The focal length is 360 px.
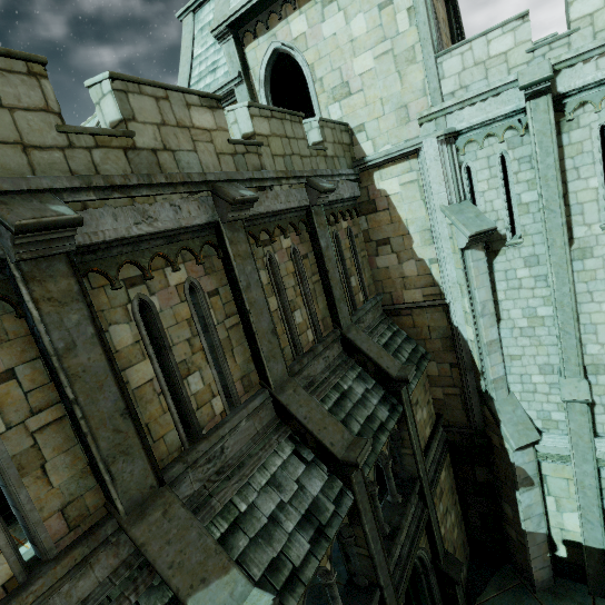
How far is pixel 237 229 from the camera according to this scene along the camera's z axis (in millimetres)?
6776

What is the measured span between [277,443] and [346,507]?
1.75 m

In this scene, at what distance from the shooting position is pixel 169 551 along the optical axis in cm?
453

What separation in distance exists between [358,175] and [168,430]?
9279mm

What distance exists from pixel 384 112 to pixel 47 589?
12274 millimetres

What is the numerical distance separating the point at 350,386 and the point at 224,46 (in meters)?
12.2

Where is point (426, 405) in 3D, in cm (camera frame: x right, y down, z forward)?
(412, 340, 1170)

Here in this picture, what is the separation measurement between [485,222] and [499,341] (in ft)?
12.2

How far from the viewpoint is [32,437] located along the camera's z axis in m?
4.12

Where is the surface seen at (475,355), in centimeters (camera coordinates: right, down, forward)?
(538, 164, 1095)

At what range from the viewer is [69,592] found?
4.21 metres

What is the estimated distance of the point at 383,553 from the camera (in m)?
7.57

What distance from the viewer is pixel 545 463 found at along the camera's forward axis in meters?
11.0

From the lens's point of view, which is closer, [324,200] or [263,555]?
[263,555]

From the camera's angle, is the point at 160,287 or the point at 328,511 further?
the point at 328,511

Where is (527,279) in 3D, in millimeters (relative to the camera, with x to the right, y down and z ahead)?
(6497, -657, 10123)

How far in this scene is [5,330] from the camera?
4027 millimetres

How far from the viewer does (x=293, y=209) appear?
8.48 metres

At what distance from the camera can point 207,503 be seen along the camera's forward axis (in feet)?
18.6

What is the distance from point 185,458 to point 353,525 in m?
3.98

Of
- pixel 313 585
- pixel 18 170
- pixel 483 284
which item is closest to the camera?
pixel 18 170

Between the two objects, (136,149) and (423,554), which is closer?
(136,149)

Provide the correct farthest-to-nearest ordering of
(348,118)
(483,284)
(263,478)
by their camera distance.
(348,118) → (483,284) → (263,478)
